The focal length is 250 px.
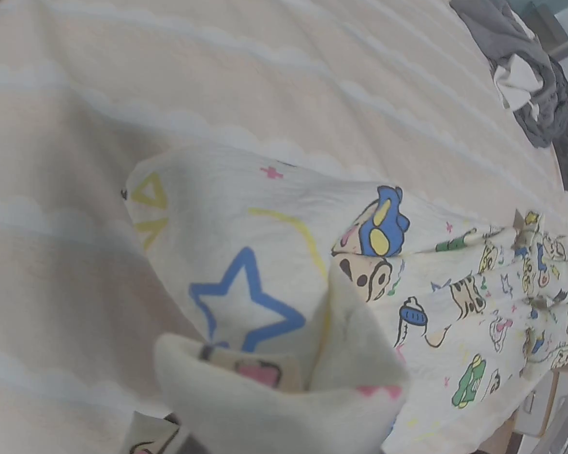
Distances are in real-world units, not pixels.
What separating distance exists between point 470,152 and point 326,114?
0.19 metres

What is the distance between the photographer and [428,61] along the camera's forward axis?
23.5 centimetres

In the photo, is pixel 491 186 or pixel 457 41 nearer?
pixel 491 186

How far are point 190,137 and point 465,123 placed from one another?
299mm

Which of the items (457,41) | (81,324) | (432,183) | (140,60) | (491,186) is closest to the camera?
(81,324)

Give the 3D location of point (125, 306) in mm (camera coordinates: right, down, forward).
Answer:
(-74, 38, 103)

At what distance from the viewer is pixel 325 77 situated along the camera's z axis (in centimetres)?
16.8

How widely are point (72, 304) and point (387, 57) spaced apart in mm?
306

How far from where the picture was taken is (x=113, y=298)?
10.2cm

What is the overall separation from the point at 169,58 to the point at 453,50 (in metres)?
0.39

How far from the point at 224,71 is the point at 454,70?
1.033 feet

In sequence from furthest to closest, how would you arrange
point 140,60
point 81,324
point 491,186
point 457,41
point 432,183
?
point 457,41 > point 491,186 > point 432,183 > point 140,60 > point 81,324

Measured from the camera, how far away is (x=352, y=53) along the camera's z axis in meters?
0.18

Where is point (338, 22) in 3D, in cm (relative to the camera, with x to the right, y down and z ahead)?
(5.1, -18.8, 18.6)

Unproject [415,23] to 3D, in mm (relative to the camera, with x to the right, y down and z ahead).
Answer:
(175, -264, 246)

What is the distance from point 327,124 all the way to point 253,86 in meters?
0.06

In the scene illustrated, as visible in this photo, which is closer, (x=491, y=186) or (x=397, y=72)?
(x=397, y=72)

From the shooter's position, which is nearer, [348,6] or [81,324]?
[81,324]

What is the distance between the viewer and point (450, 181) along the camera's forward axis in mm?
207

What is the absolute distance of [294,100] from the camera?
0.507 ft

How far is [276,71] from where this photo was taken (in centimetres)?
15.3

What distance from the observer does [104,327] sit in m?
0.10

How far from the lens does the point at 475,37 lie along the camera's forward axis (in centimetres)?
34.0
